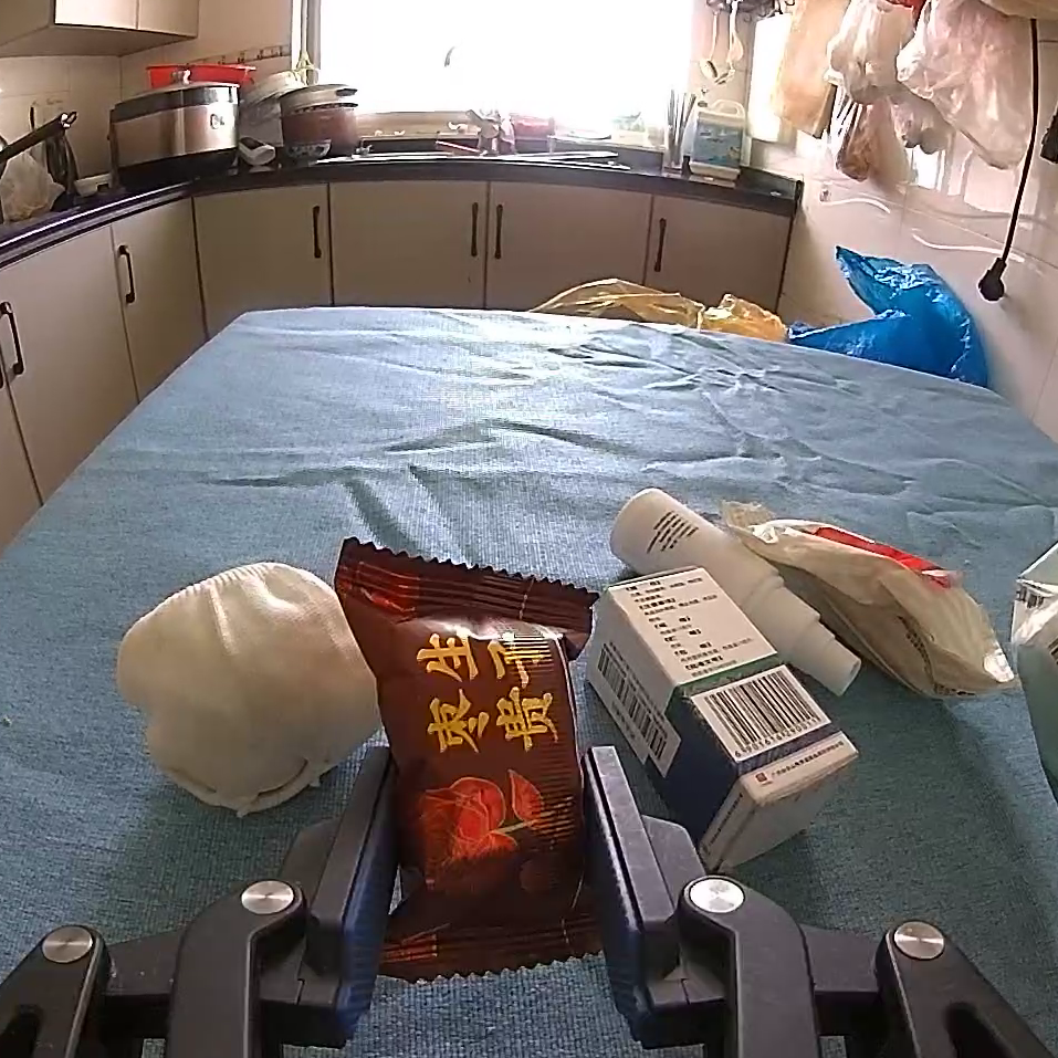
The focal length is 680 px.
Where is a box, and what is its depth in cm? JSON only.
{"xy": [739, 751], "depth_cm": 14.4}
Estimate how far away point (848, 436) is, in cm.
37.8
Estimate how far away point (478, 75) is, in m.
1.60
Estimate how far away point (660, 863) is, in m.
0.09
